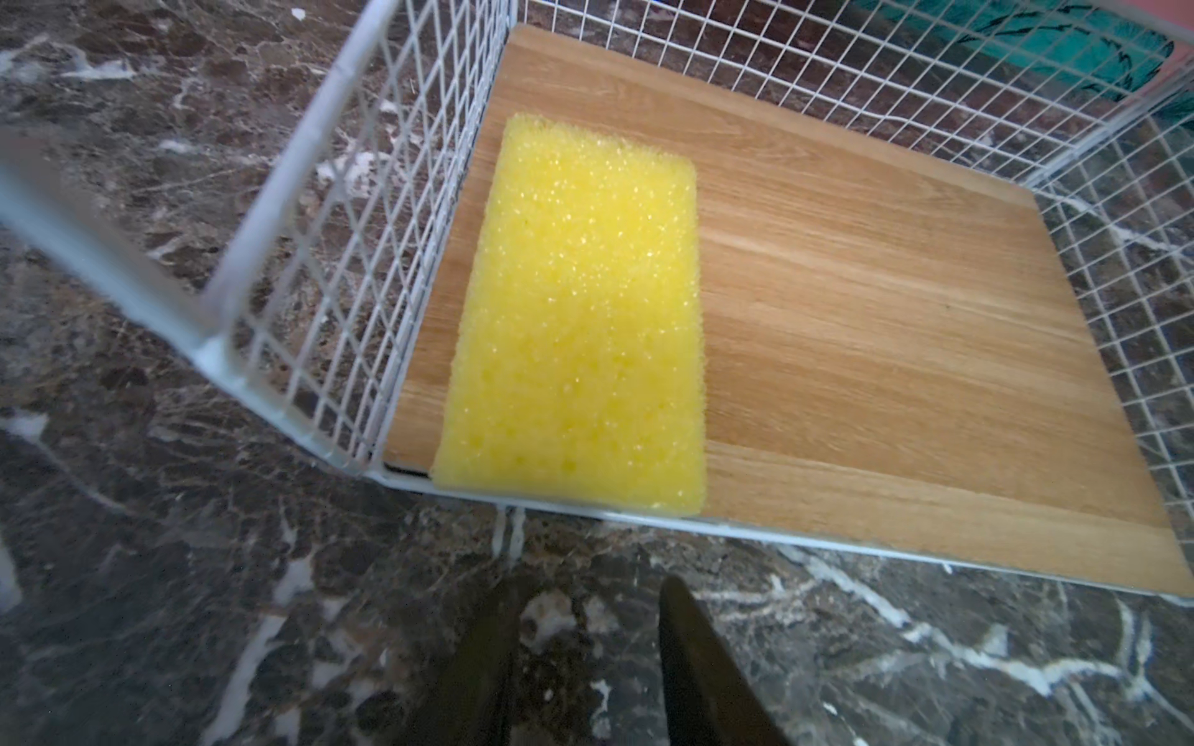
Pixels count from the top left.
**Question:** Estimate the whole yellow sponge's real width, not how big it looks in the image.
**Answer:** 7.0 centimeters

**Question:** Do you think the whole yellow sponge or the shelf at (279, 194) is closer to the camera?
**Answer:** the shelf

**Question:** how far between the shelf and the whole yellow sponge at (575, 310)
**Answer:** 7.5 centimeters

